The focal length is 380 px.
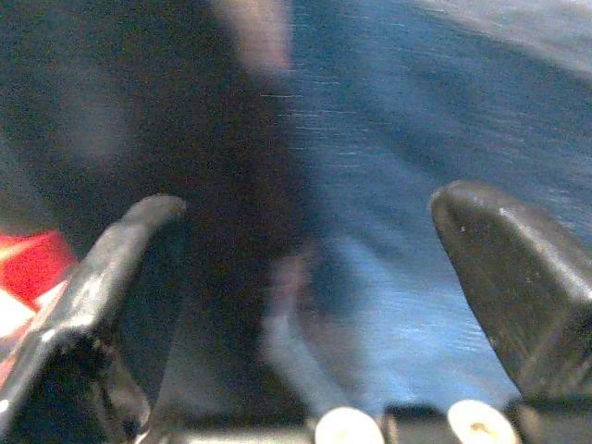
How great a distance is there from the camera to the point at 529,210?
0.071 meters

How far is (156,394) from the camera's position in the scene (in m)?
0.073

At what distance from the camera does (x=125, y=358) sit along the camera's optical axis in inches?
2.41

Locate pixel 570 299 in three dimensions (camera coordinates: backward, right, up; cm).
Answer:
(-5.8, 4.2, -1.3)

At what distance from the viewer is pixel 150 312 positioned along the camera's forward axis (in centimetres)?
6.8

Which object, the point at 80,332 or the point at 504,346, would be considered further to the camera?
the point at 504,346

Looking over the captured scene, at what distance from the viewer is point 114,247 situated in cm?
6.6

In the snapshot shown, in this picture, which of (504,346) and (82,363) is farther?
(504,346)

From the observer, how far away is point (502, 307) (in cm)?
7.6

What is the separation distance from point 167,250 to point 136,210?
0.038ft

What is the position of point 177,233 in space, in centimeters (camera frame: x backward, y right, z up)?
(-8.2, -2.6, -0.4)

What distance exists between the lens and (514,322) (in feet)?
0.238

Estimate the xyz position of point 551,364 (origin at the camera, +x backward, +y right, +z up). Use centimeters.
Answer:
(-6.5, 4.4, -2.5)

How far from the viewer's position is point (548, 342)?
6.4 cm

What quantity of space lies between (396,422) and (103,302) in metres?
0.051

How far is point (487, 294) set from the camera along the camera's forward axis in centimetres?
8.1

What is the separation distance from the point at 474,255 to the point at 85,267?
7.8 cm

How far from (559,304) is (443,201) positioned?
0.129ft
